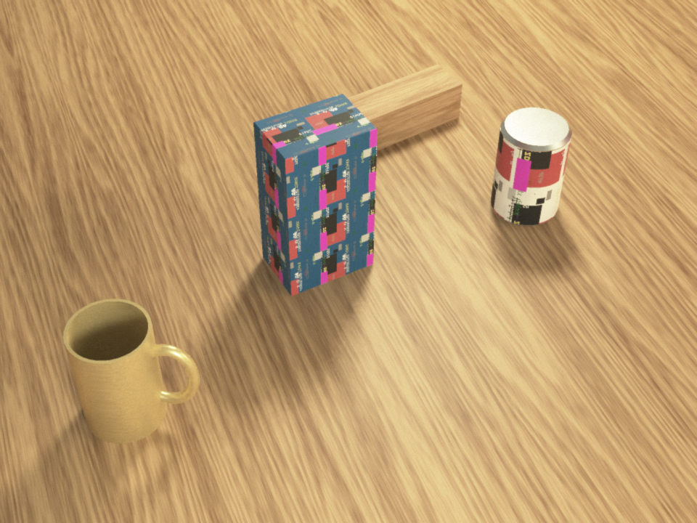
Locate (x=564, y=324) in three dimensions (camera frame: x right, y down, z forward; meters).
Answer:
(0.214, 0.062, 1.022)

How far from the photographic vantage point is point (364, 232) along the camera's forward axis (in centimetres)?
104.3

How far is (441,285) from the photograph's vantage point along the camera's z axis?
1.059m

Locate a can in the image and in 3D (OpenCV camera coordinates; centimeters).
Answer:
(530, 165), at (18.7, -9.8, 106.4)

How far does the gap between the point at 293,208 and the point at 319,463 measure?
238 mm

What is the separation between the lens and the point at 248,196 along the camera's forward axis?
115.9 centimetres

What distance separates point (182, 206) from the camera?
3.759 ft

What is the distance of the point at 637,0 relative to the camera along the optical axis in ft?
4.837

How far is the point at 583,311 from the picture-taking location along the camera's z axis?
3.395 feet

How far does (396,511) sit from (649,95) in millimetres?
695

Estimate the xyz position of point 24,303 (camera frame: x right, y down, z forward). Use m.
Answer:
(-0.326, 0.042, 1.038)

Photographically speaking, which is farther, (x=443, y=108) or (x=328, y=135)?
(x=443, y=108)

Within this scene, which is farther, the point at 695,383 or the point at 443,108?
the point at 443,108

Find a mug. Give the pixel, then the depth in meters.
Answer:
[125,382], 0.862 meters

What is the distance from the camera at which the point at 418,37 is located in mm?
1400

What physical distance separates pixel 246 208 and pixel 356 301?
18.6 centimetres

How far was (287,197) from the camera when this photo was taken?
95.6 cm

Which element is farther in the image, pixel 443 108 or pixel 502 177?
pixel 443 108

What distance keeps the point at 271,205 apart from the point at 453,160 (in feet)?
0.954
